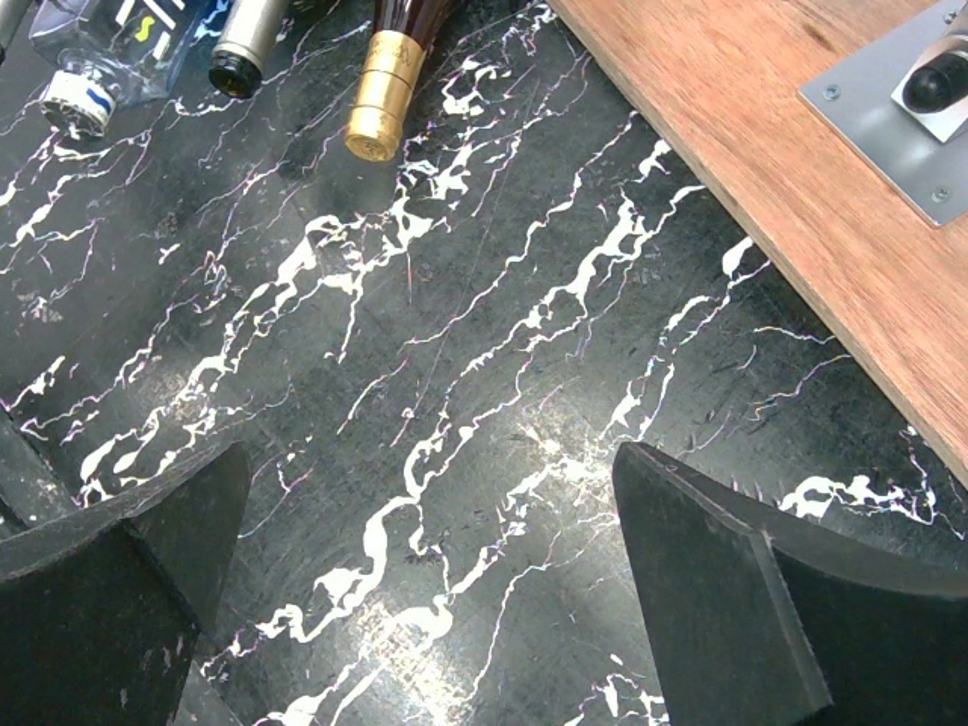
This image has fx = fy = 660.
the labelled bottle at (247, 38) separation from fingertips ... 30.8 cm
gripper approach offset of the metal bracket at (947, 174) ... 19.1 cm
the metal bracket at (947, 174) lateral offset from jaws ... 25.2 cm to the right
